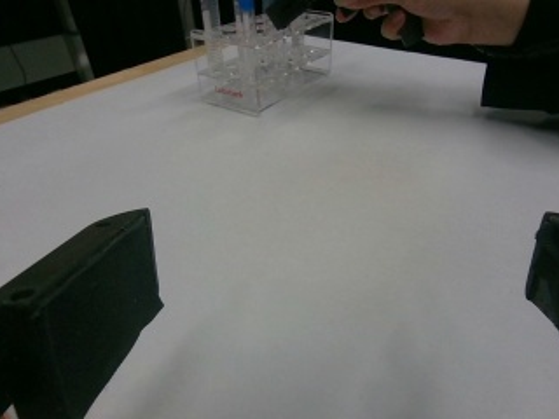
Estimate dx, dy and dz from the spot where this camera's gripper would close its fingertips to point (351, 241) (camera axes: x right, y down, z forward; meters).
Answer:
(0.029, 0.013, 0.128)

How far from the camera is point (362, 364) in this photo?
173 millimetres

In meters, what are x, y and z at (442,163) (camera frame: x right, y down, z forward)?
(0.138, -0.039, 0.311)

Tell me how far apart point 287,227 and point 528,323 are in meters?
0.147

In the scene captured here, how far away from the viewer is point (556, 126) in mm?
356

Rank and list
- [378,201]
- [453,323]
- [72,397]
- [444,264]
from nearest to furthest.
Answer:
1. [72,397]
2. [453,323]
3. [444,264]
4. [378,201]

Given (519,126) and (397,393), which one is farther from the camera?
(519,126)

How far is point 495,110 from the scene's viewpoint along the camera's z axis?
0.392 meters

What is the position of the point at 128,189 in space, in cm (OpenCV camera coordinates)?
(-11.4, -1.5, 29.6)

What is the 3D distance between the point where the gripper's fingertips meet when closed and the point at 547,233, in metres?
0.053

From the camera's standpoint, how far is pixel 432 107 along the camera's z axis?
40.2 cm

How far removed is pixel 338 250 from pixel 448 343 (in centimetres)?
8.2

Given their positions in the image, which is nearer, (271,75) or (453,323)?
(453,323)

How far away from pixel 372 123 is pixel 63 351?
0.356 m

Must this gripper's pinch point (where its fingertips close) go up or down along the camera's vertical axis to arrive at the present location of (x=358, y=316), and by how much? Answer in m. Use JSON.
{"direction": "down", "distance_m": 0.048}

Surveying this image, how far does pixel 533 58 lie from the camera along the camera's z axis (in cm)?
32.5

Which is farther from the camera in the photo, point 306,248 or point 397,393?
point 306,248

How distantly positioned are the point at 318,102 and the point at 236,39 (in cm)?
11.2

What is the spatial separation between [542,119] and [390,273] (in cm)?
28.7

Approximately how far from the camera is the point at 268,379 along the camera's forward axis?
17.1cm

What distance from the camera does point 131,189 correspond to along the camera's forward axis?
0.296m

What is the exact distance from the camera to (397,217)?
0.257m

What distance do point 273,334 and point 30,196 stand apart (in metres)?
0.220

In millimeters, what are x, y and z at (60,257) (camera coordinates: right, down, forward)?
(-39, 9, 71)

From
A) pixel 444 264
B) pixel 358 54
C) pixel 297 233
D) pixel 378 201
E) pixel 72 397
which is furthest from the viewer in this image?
pixel 358 54

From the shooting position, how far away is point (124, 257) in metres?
0.080

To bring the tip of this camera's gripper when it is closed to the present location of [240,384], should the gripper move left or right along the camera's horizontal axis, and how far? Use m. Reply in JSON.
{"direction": "left", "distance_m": 0.035}
